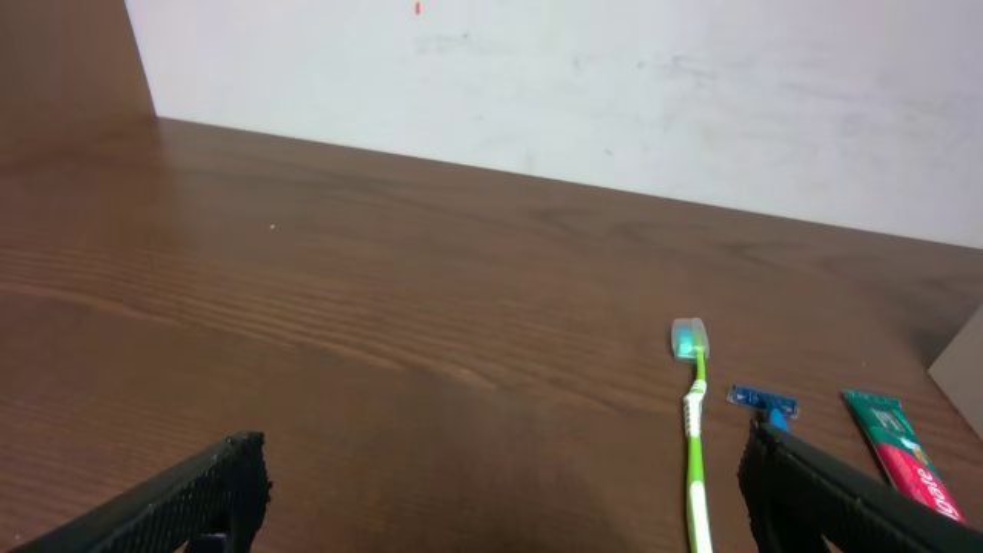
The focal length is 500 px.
**Considering only horizontal position, should the toothbrush at (691, 344) be moved right or left to be centred in the frame? Return JSON.**
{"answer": "left"}

**In the photo, does the toothpaste tube at (913, 475) sit to the right or to the left of the fingertips? Return JSON.**
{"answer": "right"}

**Which direction on screen, down or up, brings the toothpaste tube at (913, 475) to the toothbrush at (691, 344)? Return JSON.**
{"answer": "up"}

**Is 100 millimetres of forward travel enough to carry the fingertips beyond the point where they line up with the toothbrush at (691, 344)? Return JSON.**
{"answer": false}

